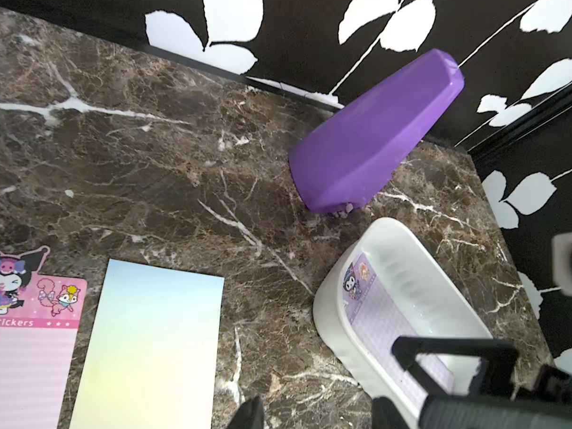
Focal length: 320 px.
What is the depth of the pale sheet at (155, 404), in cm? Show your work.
Real span ≈ 9.7 cm
Edge pixels: (78, 387), (211, 417)
Apparent span = √((211 - 78)² + (417 - 387)²) = 136 px
Depth = focal length · real span / apparent span = 320 · 9.7 / 136 = 22.8 cm
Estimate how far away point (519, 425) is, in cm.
10.8
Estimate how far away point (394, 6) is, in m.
0.415
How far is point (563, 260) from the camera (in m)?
0.164
